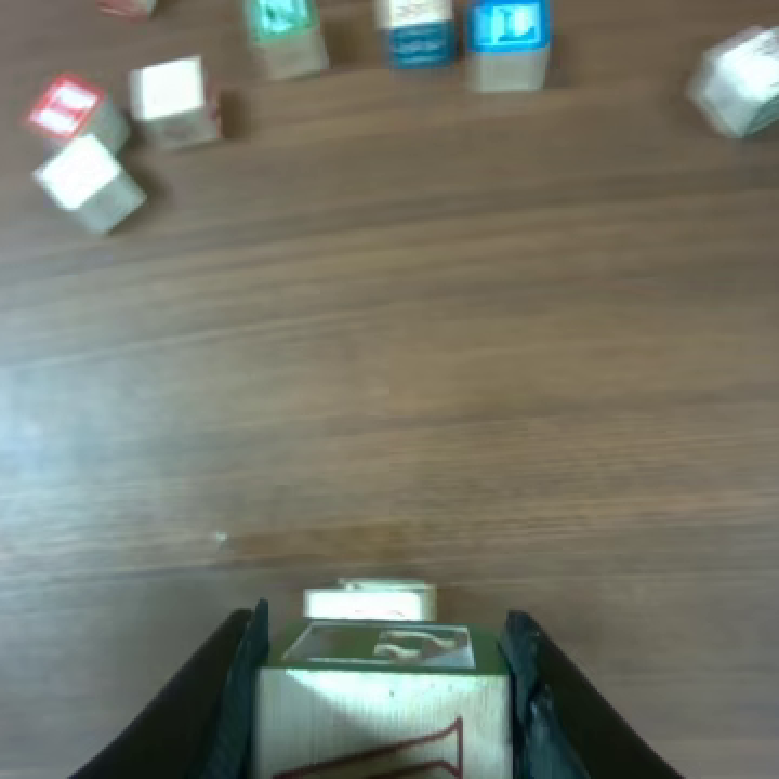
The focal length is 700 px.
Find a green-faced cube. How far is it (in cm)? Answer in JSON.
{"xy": [282, 46], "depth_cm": 35.3}
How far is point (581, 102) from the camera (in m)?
0.35
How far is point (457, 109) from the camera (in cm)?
36.0
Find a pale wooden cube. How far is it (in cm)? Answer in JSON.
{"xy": [83, 180], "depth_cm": 33.9}
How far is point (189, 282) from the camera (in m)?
0.35
